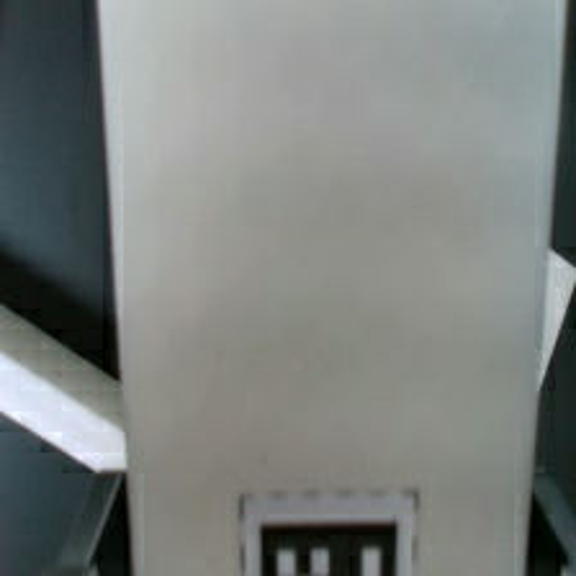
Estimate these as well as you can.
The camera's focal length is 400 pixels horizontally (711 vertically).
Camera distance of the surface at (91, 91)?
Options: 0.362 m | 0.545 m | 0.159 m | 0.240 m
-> 0.240 m
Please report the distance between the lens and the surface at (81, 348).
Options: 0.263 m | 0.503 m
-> 0.263 m
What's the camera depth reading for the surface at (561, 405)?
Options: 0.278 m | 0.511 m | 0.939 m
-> 0.278 m
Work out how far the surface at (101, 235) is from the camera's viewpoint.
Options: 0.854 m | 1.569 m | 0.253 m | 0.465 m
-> 0.253 m
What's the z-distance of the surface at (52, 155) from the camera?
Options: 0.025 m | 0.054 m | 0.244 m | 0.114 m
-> 0.244 m
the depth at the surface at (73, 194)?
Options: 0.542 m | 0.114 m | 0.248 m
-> 0.248 m
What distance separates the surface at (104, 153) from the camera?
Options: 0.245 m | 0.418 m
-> 0.245 m
